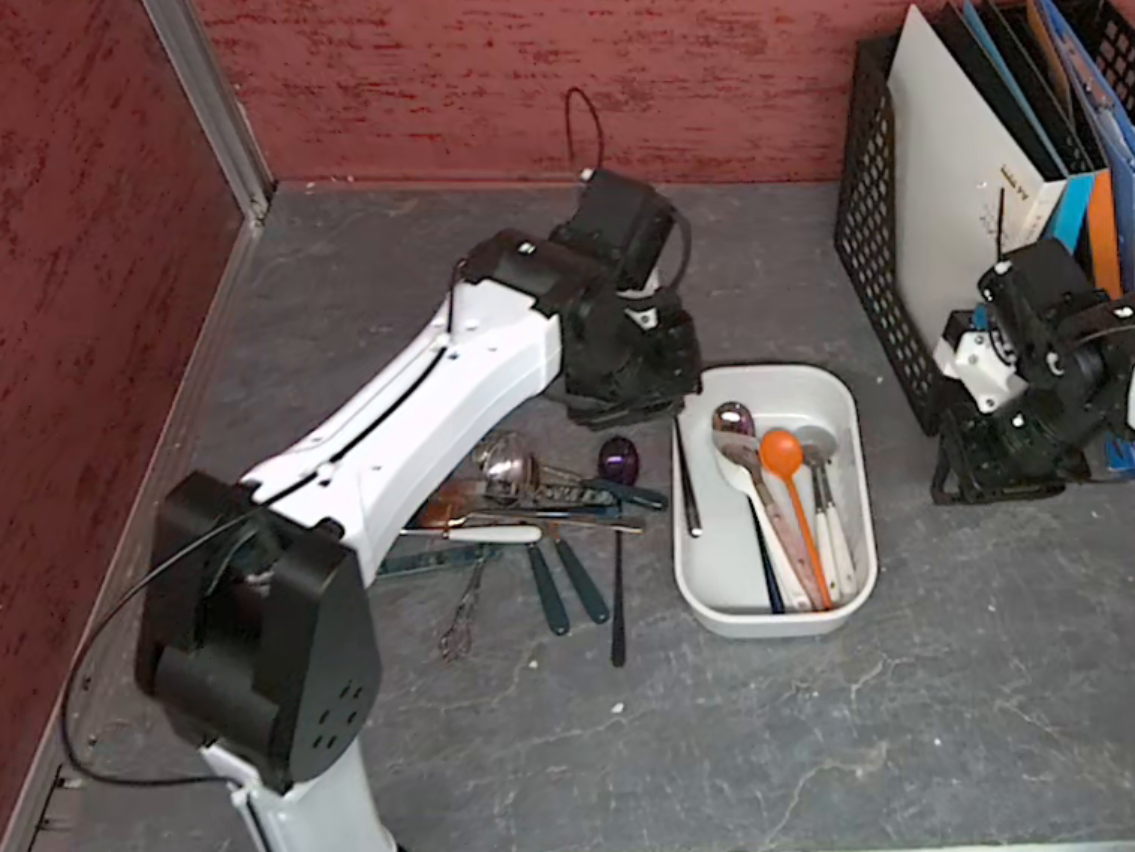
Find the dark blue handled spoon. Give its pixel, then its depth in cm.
(732, 421), 101.4 cm
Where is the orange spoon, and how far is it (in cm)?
(780, 451), 99.6 cm
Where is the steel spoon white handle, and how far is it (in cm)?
(816, 442), 101.0 cm
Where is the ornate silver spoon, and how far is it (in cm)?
(455, 643), 89.7 cm
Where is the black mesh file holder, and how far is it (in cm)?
(1117, 29), 101.7 cm
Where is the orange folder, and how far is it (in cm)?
(1104, 210), 87.4 cm
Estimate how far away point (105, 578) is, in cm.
98.0
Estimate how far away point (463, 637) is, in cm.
90.1
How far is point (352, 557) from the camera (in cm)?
45.9
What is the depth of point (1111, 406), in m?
0.628
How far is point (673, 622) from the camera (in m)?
0.911
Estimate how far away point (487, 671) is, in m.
0.883
